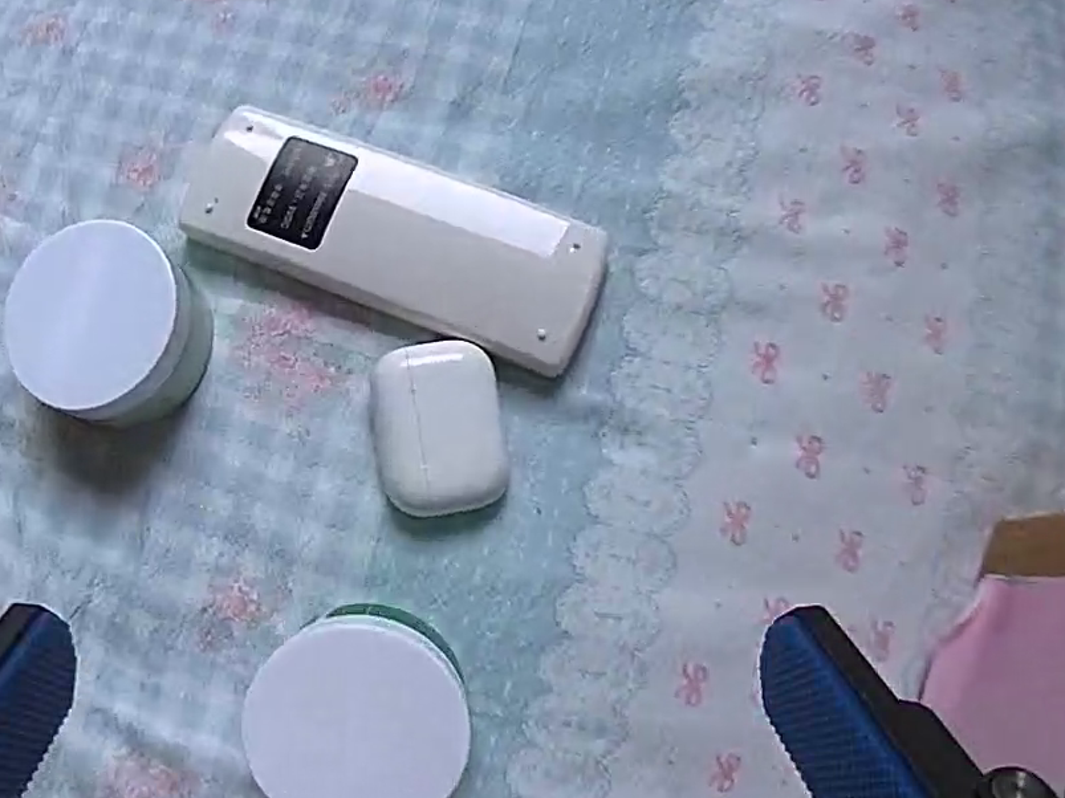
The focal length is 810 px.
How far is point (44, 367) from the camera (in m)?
0.26
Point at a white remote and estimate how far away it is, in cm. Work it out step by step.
Position in the image: (414, 241)
Edges: (200, 157), (592, 310)
Size in the image = sqrt((592 - 200)**2 + (310 - 157)**2) = 421 px
Physical size ~ 15.0 cm
Distance from the camera = focal length * physical size / size in the image = 810 * 15.0 / 421 = 28.9 cm
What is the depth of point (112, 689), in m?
0.27
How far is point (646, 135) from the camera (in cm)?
28.2
